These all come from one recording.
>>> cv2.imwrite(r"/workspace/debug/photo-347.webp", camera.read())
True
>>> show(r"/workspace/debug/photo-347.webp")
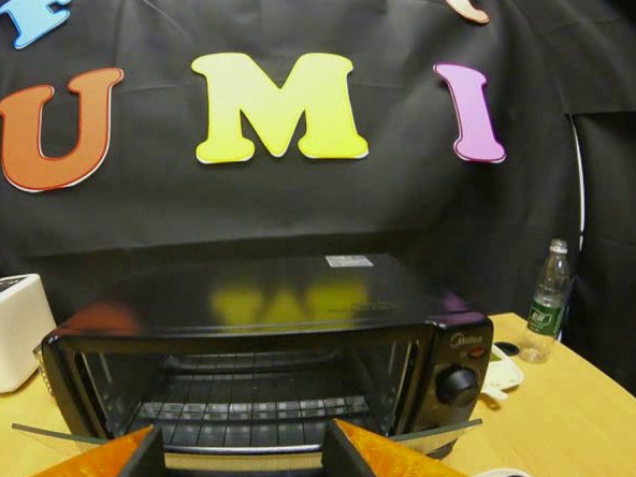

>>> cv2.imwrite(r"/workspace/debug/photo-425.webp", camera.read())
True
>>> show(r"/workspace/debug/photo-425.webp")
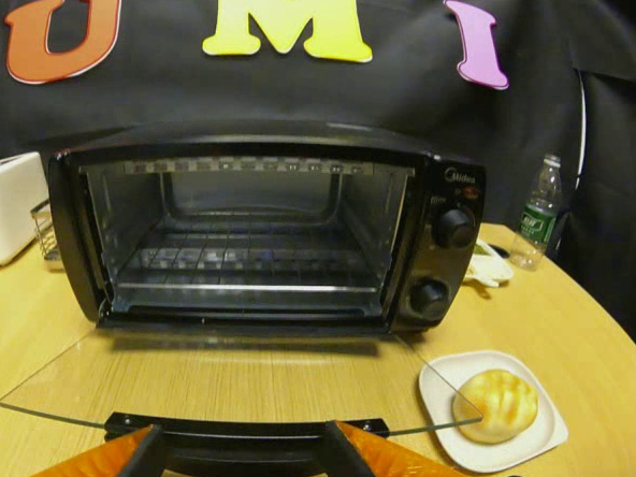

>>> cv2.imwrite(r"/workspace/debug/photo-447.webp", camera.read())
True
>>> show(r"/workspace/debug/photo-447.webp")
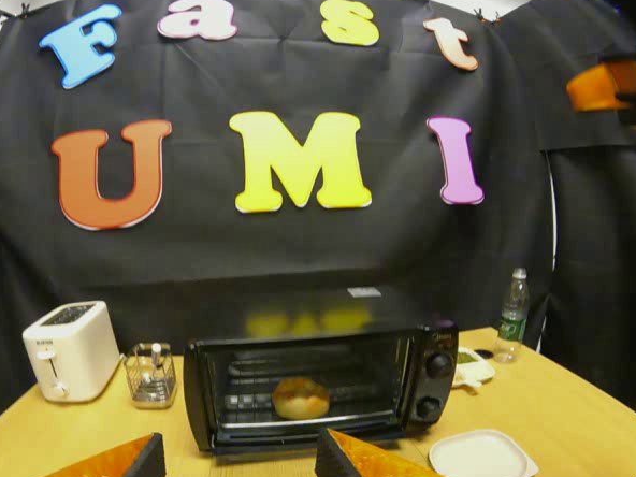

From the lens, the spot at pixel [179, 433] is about 381 mm away.
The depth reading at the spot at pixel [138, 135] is 694 mm.
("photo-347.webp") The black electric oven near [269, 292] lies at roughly 265 mm from the camera.
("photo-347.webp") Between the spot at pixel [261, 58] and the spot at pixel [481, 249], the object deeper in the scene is the spot at pixel [481, 249].
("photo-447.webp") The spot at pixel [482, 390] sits 494 mm from the camera.
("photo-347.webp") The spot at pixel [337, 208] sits 642 mm from the camera.
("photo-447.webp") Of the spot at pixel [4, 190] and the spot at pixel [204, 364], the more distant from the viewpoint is the spot at pixel [4, 190].
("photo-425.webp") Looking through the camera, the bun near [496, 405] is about 201 mm away.
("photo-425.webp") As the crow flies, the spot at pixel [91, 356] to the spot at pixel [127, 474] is 213 mm.
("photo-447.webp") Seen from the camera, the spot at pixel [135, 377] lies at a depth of 469 mm.
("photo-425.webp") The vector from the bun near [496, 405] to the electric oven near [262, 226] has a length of 338 mm.
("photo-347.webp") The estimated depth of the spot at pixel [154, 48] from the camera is 535 mm.
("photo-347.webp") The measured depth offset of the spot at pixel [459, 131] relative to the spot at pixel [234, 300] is 443 mm.
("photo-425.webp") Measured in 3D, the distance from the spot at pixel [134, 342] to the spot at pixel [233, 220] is 220 mm.
